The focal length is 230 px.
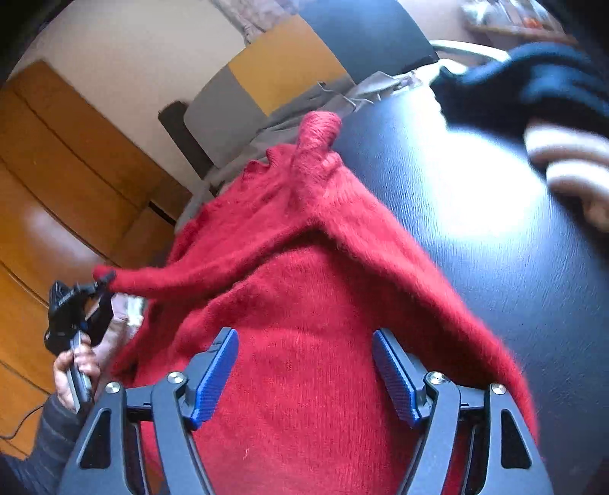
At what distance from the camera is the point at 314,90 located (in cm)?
64.6

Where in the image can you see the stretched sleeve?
[183, 274]

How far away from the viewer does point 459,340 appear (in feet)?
0.278

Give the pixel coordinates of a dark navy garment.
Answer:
(525, 88)

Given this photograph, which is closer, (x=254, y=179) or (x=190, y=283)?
(x=190, y=283)

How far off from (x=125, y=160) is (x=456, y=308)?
5.505ft

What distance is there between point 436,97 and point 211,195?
962mm

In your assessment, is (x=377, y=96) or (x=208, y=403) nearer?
(x=208, y=403)

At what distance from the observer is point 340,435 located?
100 millimetres

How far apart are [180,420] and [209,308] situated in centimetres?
16.8

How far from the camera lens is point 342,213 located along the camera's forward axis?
16.5 centimetres

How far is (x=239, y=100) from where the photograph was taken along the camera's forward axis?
0.790m

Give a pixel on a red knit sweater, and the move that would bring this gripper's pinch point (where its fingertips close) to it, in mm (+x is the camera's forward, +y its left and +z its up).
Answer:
(305, 305), offset (33, 0, 9)

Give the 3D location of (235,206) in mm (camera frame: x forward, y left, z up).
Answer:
(362, 111, 95)

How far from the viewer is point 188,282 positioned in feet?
0.779

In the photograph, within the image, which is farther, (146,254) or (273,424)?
(146,254)

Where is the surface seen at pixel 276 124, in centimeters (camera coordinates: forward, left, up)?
(77.8, 10.5, 53.8)

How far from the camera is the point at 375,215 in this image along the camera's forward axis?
0.155 meters

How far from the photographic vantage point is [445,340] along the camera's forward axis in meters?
0.101

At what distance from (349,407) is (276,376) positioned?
56 millimetres

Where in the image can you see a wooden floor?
(57, 190)

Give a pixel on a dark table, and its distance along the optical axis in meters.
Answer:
(476, 248), 0.124 meters
